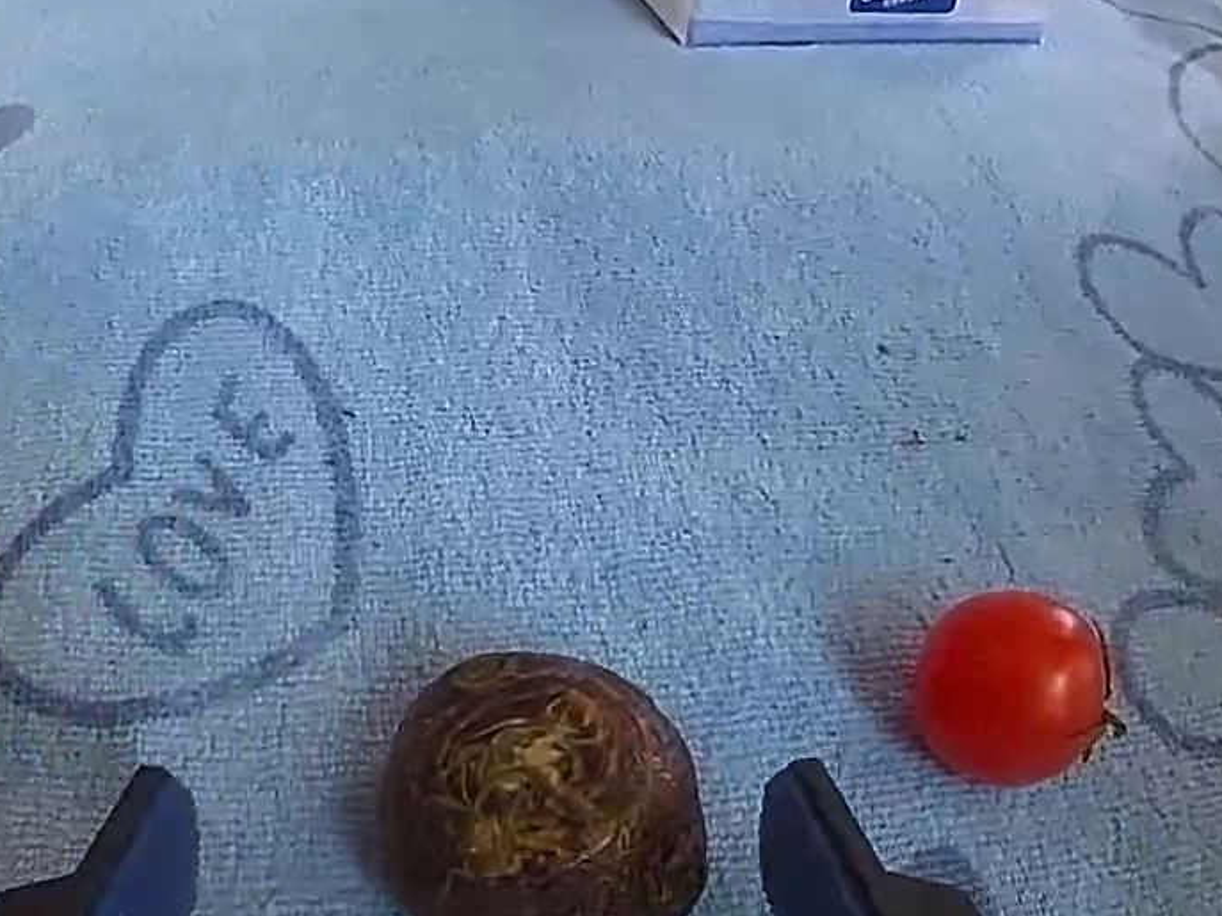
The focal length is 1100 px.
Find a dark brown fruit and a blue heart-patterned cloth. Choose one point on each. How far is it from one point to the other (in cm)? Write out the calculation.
Dark brown fruit: pixel (543, 831), depth ≈ 11.4 cm
Blue heart-patterned cloth: pixel (187, 276), depth ≈ 19.7 cm
Offset across the image ≈ 9.8 cm
Depth offset = 19.7 - 11.4 = 8.3 cm
Distance = sqrt(offset across the image^2 + depth offset^2) = sqrt(9.8^2 + 8.3^2) = 12.8 cm
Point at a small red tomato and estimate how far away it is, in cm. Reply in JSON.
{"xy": [1018, 671], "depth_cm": 12.8}
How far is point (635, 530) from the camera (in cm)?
16.6
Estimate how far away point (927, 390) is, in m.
0.185
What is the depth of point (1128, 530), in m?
0.167
